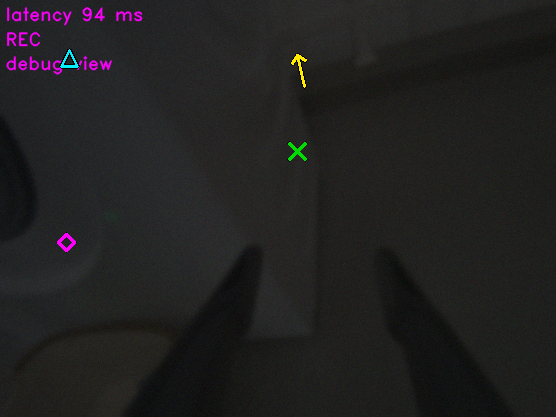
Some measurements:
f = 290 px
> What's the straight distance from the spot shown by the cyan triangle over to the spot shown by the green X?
0.34m
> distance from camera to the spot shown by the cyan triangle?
0.16m
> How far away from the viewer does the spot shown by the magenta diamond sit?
0.31m
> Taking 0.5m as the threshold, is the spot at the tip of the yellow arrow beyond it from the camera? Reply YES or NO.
YES
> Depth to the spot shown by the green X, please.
0.46m
